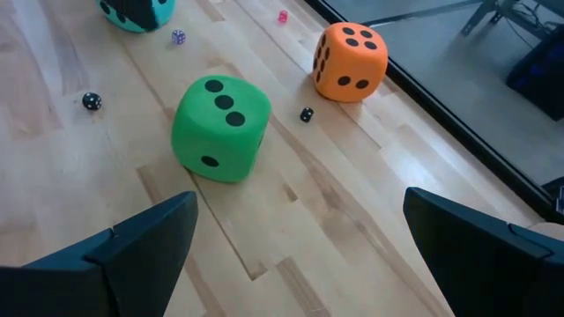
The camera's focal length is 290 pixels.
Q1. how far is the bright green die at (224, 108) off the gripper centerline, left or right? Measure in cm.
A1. left by 6.1 cm

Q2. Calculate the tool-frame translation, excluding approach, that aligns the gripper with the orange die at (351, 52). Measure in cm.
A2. right by 7.6 cm, up by 5.2 cm

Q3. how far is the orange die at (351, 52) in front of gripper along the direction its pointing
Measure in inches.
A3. around 11.0 in

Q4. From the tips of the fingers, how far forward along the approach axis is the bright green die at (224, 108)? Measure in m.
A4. around 0.160 m

